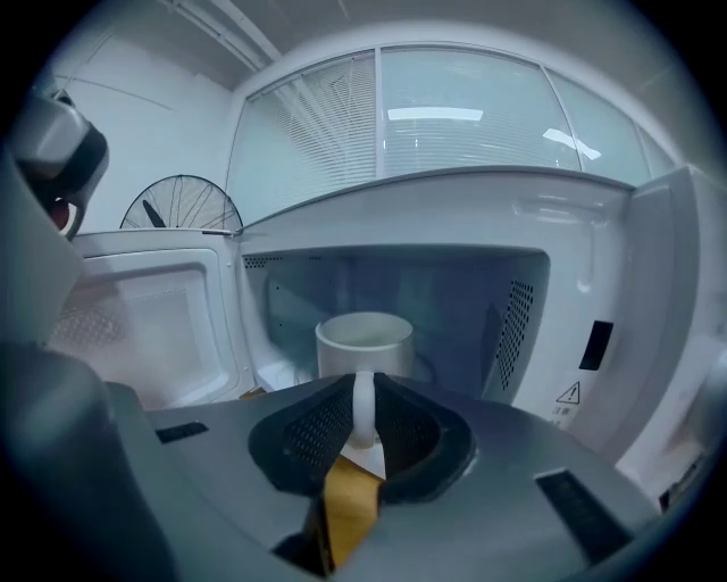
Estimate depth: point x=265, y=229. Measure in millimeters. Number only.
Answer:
150
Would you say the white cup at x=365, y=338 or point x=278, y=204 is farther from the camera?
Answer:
point x=278, y=204
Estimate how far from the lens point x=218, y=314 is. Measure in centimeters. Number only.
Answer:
18.1
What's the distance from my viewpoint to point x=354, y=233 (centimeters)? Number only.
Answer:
9.5
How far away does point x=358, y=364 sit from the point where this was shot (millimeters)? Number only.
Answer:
110
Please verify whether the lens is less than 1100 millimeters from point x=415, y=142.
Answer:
Yep
